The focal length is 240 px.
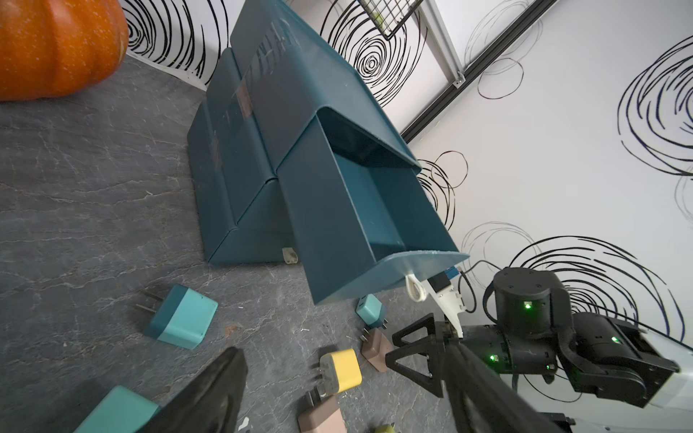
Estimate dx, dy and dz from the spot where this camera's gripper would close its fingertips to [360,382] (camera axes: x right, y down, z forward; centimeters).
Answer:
(2.1, 14.7, 21.6)

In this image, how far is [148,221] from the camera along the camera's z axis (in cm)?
26.8

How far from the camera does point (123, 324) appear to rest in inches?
8.16

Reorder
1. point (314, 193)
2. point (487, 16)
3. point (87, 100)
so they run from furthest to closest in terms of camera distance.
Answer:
point (487, 16), point (87, 100), point (314, 193)

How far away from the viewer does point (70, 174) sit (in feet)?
0.793

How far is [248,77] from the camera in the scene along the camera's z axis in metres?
0.252

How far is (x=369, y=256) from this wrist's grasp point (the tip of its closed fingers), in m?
0.054

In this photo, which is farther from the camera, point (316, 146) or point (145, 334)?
point (145, 334)

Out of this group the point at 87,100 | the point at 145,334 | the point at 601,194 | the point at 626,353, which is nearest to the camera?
the point at 145,334

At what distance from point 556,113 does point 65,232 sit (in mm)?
963

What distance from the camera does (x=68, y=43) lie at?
21.4 cm

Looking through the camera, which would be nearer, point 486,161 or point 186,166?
point 186,166

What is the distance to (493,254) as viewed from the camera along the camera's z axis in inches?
27.76

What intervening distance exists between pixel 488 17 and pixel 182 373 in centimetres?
95.8

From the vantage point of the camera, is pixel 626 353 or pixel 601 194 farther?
pixel 601 194

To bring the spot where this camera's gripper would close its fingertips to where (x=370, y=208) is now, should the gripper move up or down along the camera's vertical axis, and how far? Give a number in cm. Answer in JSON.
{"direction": "up", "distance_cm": 6.4}

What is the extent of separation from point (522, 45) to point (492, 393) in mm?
960

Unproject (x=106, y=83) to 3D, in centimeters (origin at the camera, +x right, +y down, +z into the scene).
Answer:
(-32.3, -17.3, 32.9)

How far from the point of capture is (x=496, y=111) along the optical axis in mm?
736

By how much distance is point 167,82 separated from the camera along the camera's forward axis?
41.5cm

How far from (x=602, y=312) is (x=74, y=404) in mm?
883

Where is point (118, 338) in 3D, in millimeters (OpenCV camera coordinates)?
(-187, 93, 200)

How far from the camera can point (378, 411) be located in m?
0.338

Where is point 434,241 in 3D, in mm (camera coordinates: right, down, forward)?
(110, 25, 294)

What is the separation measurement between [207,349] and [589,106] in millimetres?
919

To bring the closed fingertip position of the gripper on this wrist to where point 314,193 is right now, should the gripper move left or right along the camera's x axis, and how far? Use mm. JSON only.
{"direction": "left", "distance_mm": 21}

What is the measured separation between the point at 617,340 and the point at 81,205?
1.874 feet
